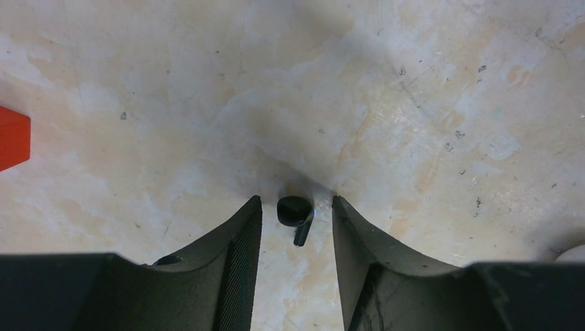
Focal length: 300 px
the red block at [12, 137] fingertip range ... 13.9 cm
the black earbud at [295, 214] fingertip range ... 0.5 cm
